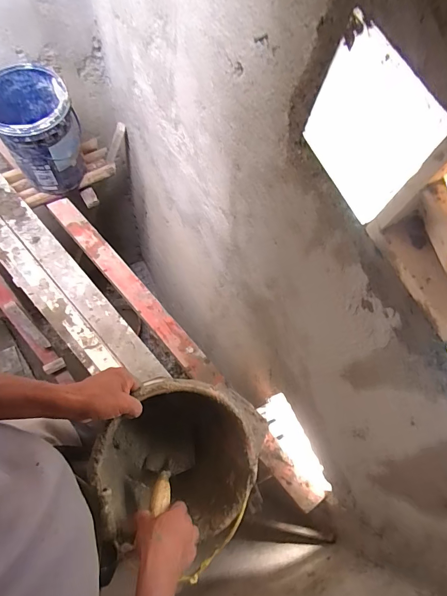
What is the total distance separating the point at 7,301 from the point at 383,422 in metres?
1.597

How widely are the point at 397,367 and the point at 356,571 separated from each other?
0.804 meters

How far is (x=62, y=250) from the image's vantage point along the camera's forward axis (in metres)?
1.407

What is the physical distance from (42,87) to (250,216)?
93.7 centimetres

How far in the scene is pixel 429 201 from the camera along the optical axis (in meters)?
0.465

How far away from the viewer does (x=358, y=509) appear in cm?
98.9

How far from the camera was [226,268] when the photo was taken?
1222mm

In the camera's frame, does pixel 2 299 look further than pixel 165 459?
Yes

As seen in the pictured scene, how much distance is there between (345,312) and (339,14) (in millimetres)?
442

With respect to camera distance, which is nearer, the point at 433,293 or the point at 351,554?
the point at 433,293

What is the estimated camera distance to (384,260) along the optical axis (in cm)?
56.5

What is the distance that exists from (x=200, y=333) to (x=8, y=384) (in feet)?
6.143

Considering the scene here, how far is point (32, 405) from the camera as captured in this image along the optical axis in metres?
0.445

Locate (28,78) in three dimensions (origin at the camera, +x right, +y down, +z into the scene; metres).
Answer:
(-0.657, -0.727, 1.247)

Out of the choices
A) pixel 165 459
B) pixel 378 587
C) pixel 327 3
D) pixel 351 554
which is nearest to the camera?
pixel 327 3

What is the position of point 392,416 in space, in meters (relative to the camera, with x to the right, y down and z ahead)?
(0.316, 0.227, 0.691)

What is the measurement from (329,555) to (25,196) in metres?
1.745

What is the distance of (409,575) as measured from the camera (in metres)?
0.880

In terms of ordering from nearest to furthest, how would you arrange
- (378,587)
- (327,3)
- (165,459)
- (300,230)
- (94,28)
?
(327,3), (165,459), (300,230), (378,587), (94,28)

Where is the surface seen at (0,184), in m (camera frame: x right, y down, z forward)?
(-0.870, -0.435, 1.410)

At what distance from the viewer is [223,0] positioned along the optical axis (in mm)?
670

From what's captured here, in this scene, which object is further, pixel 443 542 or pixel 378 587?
pixel 378 587

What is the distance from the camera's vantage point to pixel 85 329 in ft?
4.339
